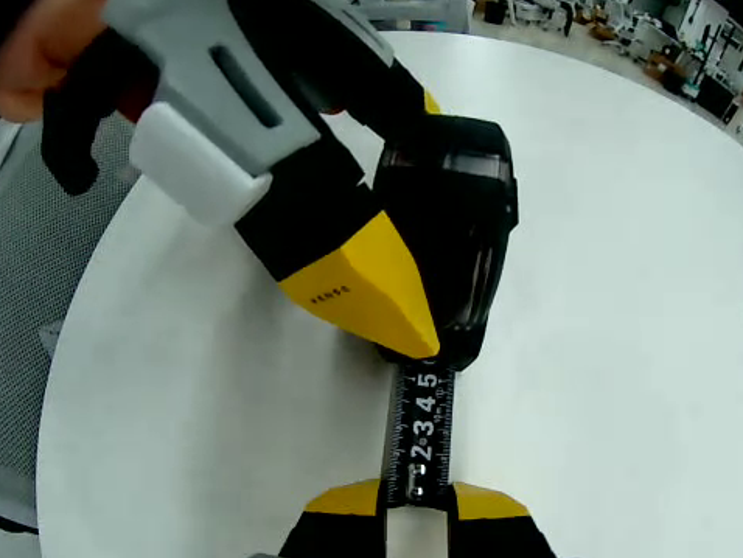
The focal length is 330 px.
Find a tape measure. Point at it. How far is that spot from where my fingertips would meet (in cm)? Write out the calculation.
Where the fingertips would meet: at (430, 478), depth ≈ 12.5 cm
Tape measure: at (420, 425), depth ≈ 12.0 cm
Ahead = object depth − fingertip depth = 12.0 − 12.5 = -0.5 cm
Right of the fingertips ≈ -0.4 cm
Down from the fingertips ≈ -2.5 cm
Distance = √(ahead² + right² + down²) = √((-0.5)² + (-0.4)² + (-2.5)²) = 2.6 cm
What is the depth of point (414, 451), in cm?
11.6
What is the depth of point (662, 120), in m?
0.294
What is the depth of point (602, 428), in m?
0.137
